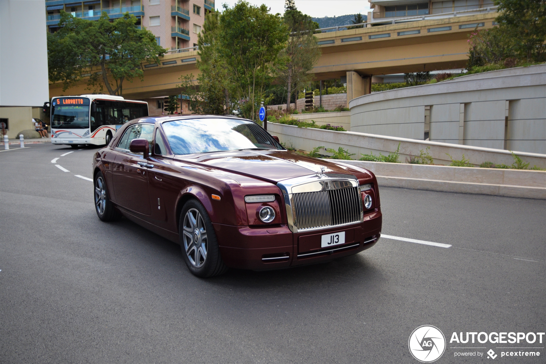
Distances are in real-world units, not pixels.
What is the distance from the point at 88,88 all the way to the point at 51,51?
24.8 feet

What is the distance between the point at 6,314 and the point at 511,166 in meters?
11.0

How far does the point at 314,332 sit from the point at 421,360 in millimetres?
760

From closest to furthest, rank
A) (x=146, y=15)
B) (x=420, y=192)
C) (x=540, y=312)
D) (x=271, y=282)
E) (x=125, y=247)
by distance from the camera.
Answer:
(x=540, y=312) → (x=271, y=282) → (x=125, y=247) → (x=420, y=192) → (x=146, y=15)

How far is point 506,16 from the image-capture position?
836 inches

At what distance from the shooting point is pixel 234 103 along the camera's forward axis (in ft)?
91.5

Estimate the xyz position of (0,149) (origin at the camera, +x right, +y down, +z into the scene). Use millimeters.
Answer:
(-15517, -1821, 25672)

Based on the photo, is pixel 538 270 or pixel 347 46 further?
pixel 347 46

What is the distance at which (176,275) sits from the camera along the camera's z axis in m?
4.57

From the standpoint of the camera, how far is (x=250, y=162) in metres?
4.73

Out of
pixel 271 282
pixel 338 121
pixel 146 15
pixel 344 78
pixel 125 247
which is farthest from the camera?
pixel 146 15

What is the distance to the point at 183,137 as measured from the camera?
17.9 ft

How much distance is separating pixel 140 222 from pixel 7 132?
1570 inches

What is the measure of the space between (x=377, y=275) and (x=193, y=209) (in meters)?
1.95

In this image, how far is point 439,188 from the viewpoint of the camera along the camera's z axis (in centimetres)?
1053

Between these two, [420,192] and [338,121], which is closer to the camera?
[420,192]

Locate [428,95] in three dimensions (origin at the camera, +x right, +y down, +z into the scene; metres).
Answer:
(7.11, -3.97, 20.66)

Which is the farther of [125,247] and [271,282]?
[125,247]

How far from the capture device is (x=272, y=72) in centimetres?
2328

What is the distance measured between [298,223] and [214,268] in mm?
929

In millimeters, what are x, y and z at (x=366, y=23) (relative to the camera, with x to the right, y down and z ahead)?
(7581, -12812, 36562)

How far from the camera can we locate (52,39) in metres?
49.7

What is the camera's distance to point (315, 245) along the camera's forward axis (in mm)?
4035
